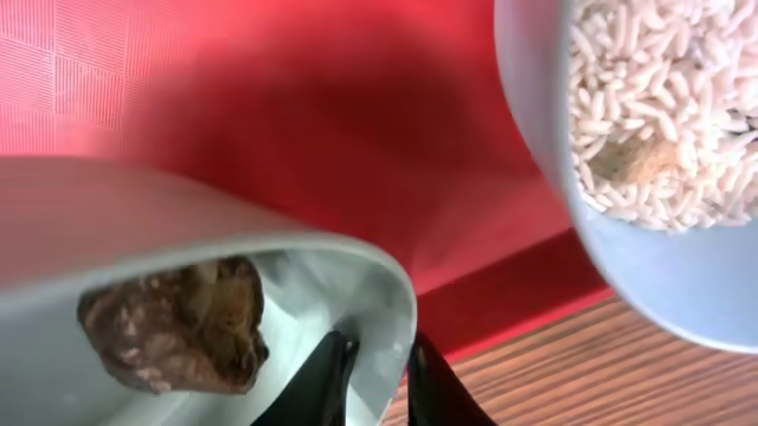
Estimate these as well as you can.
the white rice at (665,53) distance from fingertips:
9 cm.
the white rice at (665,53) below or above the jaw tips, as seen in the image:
Above.
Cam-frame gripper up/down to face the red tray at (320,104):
Up.
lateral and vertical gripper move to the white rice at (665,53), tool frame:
Right 5 cm; up 7 cm.
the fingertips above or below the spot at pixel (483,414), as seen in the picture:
Above.
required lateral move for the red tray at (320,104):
Left.
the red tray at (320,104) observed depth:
9 cm.
